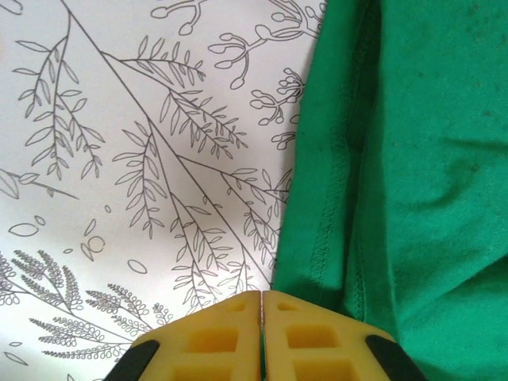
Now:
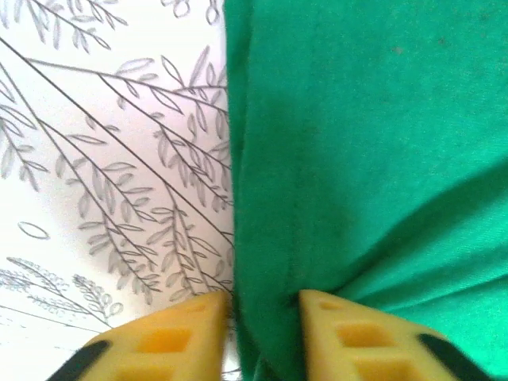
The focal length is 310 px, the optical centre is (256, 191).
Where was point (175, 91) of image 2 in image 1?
[265, 191]
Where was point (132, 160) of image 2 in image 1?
[224, 228]
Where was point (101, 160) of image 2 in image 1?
[204, 225]
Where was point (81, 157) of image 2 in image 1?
[191, 221]
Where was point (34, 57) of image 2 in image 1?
[183, 155]
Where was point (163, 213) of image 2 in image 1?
[234, 266]
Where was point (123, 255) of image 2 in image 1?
[197, 292]
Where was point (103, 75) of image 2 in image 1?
[223, 173]
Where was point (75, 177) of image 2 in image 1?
[182, 234]
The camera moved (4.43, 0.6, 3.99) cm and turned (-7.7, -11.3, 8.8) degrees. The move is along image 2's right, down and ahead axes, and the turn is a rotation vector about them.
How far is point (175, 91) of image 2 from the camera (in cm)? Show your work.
Match in image 1: (265, 191)
Lens distortion: small
Without the rotation = (265, 191) rotated by (7.7, 11.3, -8.8) degrees = (324, 142)
Disparity in x = 324 - 175 = 149 px
Pixels from centre = 324 - 256 = 68 px
Depth = (focal length * move right - pixels from centre * move ahead) / disparity = (310 * 4.43 - 68 * 3.99) / 149 = (1373.3 - 271.32) / 149 = 1101.98 / 149 = 7.4 cm
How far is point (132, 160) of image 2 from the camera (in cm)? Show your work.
Match in image 1: (224, 228)
Lens distortion: small
Without the rotation = (224, 228) rotated by (7.7, 11.3, -8.8) degrees = (288, 186)
Disparity in x = 288 - 132 = 156 px
Pixels from centre = 288 - 256 = 32 px
Depth = (focal length * move right - pixels from centre * move ahead) / disparity = (310 * 4.43 - 32 * 3.99) / 156 = (1373.3 - 127.68) / 156 = 1245.62 / 156 = 8.0 cm
